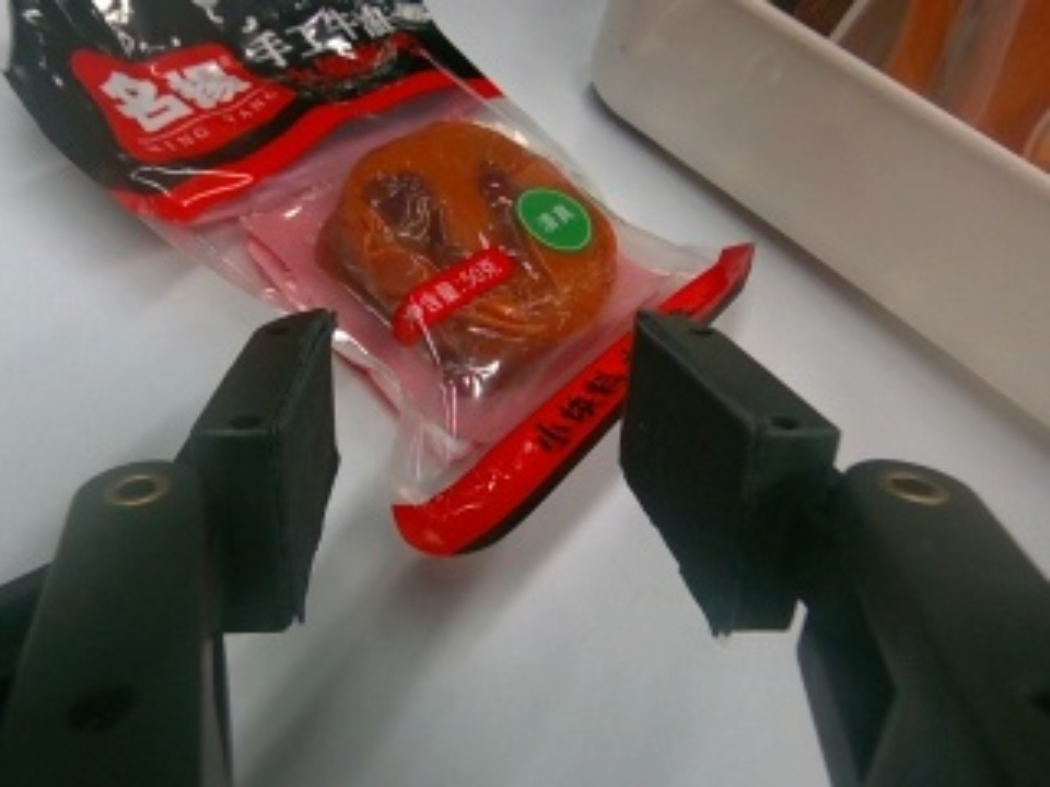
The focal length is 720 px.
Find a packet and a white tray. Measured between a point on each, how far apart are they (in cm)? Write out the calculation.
Packet: at (290, 126), depth ~ 15.7 cm
White tray: at (979, 250), depth ~ 16.1 cm
Offset across the image ~ 15.8 cm
Depth offset = 16.1 - 15.7 = 0.4 cm
Total distance = sqrt(offset across the image**2 + depth offset**2) = sqrt(15.8**2 + 0.4**2) = 15.8 cm
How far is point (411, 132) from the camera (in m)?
0.160
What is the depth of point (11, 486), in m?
0.112
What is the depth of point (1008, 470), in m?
0.177
